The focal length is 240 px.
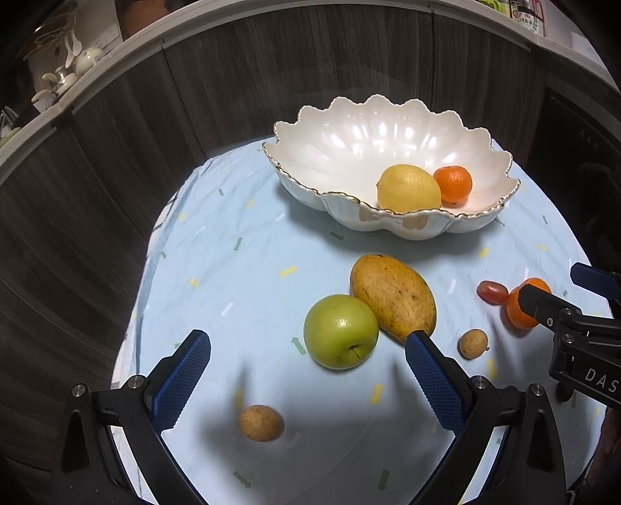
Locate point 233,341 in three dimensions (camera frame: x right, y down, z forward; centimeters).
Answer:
(-5.8, 6.0, 17.3)

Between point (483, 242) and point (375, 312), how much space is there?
5.72 inches

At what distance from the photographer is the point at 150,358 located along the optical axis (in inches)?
6.56

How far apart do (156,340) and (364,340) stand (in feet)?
0.583

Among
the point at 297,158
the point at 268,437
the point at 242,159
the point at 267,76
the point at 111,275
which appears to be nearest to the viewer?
the point at 268,437

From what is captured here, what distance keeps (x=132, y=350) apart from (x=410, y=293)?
0.796ft

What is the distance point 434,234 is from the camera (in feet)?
0.545

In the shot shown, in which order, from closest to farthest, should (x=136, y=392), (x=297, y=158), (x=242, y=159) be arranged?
1. (x=136, y=392)
2. (x=297, y=158)
3. (x=242, y=159)

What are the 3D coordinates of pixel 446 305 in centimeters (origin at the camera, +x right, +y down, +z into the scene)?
(11.0, 3.3, 16.5)

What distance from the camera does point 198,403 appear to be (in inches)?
5.66

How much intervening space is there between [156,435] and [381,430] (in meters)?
0.133

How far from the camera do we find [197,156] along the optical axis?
1.700 ft

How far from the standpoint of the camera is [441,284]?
17.6cm

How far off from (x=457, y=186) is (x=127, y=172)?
762 mm

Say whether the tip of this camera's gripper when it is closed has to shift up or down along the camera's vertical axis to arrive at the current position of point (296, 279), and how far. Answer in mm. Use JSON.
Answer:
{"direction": "up", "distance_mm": 22}

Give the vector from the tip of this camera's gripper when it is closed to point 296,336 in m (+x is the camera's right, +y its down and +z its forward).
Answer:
(-0.008, 0.019, 0.040)

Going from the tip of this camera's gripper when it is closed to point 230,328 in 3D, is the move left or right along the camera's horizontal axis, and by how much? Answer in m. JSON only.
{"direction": "left", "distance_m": 0.062}

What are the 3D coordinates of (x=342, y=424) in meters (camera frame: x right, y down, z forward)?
(0.022, 0.103, 0.129)

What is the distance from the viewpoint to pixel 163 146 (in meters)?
0.473

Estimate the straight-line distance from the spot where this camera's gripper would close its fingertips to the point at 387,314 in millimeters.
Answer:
55

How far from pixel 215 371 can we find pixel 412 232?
0.597 ft

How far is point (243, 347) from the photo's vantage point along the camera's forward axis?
0.170 m

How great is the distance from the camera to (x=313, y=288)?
0.634 feet

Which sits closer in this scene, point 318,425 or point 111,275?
point 318,425

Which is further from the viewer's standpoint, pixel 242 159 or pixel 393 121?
pixel 242 159

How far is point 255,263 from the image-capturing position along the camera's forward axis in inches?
8.45

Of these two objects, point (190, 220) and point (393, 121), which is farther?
point (393, 121)
